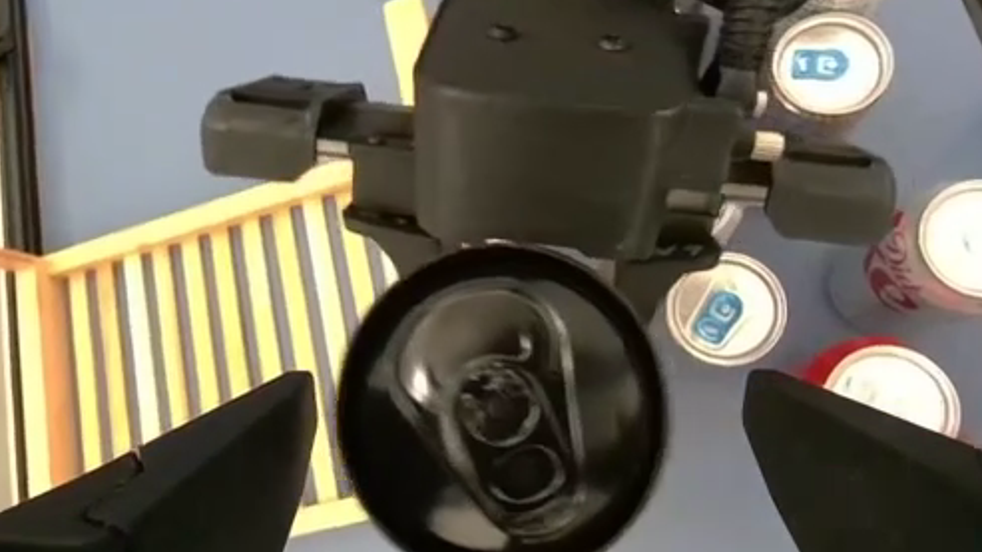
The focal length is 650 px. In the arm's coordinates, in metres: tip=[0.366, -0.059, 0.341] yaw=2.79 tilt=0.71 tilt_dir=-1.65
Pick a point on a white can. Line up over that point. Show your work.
White can: at (963, 262)
Spot straight below the gripper: (529, 398)
Gap right in the image ≈ 0.170 m
Gap up in the image ≈ 0.087 m
Image right, in the arm's axes = (cos(yaw), sin(yaw)) = (cos(2.79), sin(2.79)) = (-0.939, 0.344)
Image up, in the arm's axes = (-sin(yaw), cos(yaw)) = (-0.344, -0.939)
Move = gap right × image right + gap up × image up = 0.170 × (-0.939, 0.344) + 0.087 × (-0.344, -0.939) = (-0.190, -0.023) m
Goal = tip + move = (0.366, -0.059) + (-0.190, -0.023) = (0.176, -0.082) m
Length of the move = √((-0.190)² + (-0.023)²) = 0.191 m
Lined up to begin with (within 0.02 m)? 0.191 ≥ 0.02, so no
